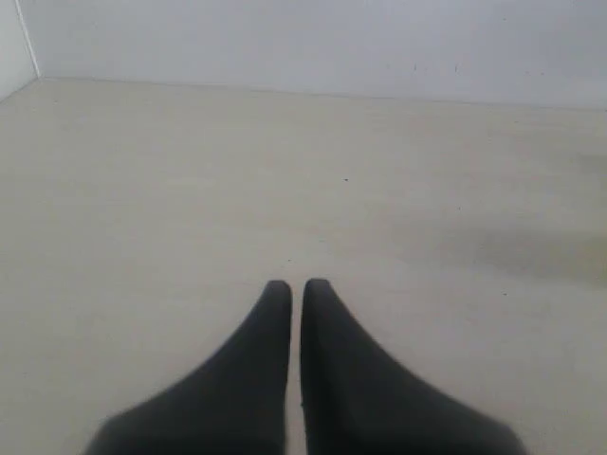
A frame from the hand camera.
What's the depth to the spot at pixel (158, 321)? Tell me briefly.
Along the camera's viewing axis, the spot at pixel (158, 321) is 33.7 centimetres out.
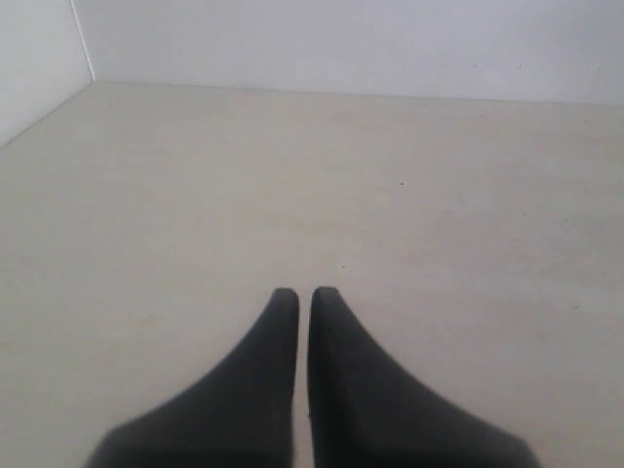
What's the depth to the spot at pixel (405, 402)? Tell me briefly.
Along the camera's viewing axis, the spot at pixel (405, 402) is 6.7 centimetres out.
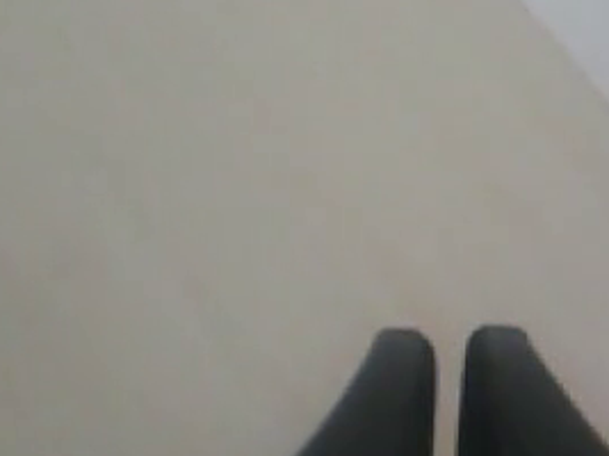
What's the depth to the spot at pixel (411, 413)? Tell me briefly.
Along the camera's viewing axis, the spot at pixel (411, 413) is 9.6 centimetres out.
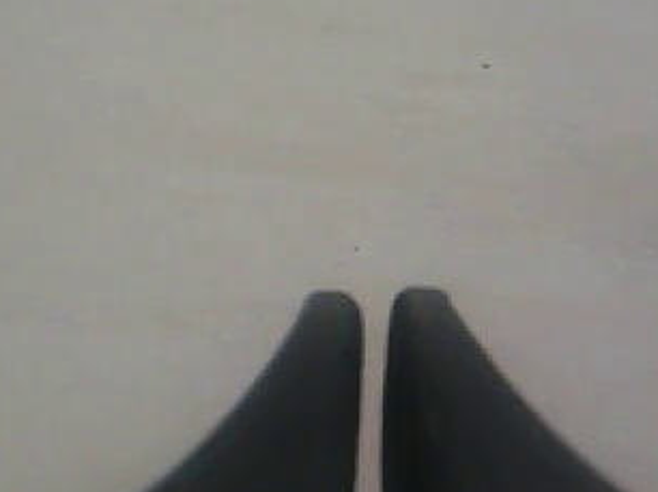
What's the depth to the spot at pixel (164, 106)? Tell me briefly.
Along the camera's viewing axis, the spot at pixel (164, 106) is 46.6 centimetres out.
